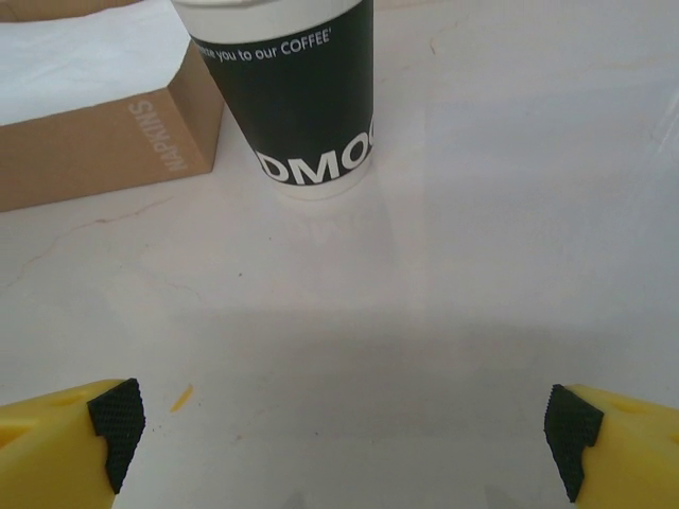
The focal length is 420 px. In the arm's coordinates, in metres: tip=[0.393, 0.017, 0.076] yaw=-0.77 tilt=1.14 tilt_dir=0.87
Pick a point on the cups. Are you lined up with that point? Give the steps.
Cups: at (302, 95)
Where the gripper would land if it went straight down: (369, 466)
Gap right in the picture ~ -0.016 m
Gap up in the picture ~ 0.126 m
Picture right, in the arm's axes = (cos(yaw), sin(yaw)) = (cos(-0.77), sin(-0.77)) = (0.718, -0.696)
Picture up, in the arm's axes = (-sin(yaw), cos(yaw)) = (0.696, 0.718)
Move = gap right * picture right + gap up * picture up = -0.016 * (0.718, -0.696) + 0.126 * (0.696, 0.718) = (0.076, 0.102) m
Goal = tip + move = (0.393, 0.017) + (0.076, 0.102) = (0.469, 0.119) m
Length of the move = sqrt(0.076**2 + 0.102**2) = 0.127 m
Lined up (within 0.02 m)? 0.127 >= 0.02, so no
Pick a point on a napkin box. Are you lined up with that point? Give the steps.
Napkin box: at (106, 148)
Where the gripper would land if it went straight down: (369, 466)
Gap right in the picture ~ -0.142 m
Gap up in the picture ~ 0.163 m
Picture right, in the arm's axes = (cos(yaw), sin(yaw)) = (cos(-0.77), sin(-0.77)) = (0.718, -0.696)
Picture up, in the arm's axes = (-sin(yaw), cos(yaw)) = (0.696, 0.718)
Move = gap right * picture right + gap up * picture up = -0.142 * (0.718, -0.696) + 0.163 * (0.696, 0.718) = (0.011, 0.216) m
Goal = tip + move = (0.393, 0.017) + (0.011, 0.216) = (0.404, 0.233) m
Length of the move = sqrt(0.011**2 + 0.216**2) = 0.216 m
Lined up (within 0.02 m)? 0.216 >= 0.02, so no
